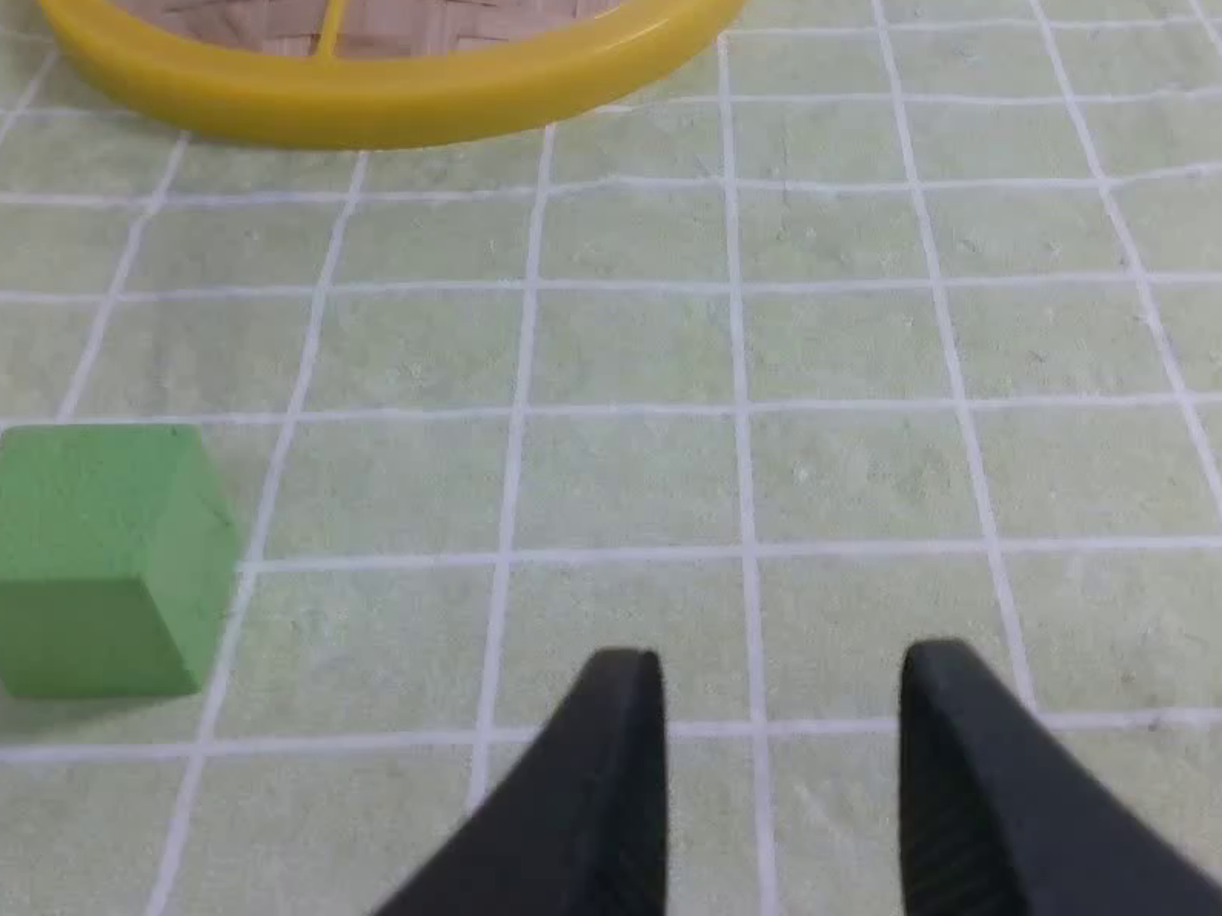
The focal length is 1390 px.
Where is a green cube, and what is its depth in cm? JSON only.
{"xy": [88, 567], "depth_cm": 22.5}
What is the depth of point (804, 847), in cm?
22.6
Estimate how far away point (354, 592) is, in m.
0.26
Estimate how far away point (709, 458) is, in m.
0.29
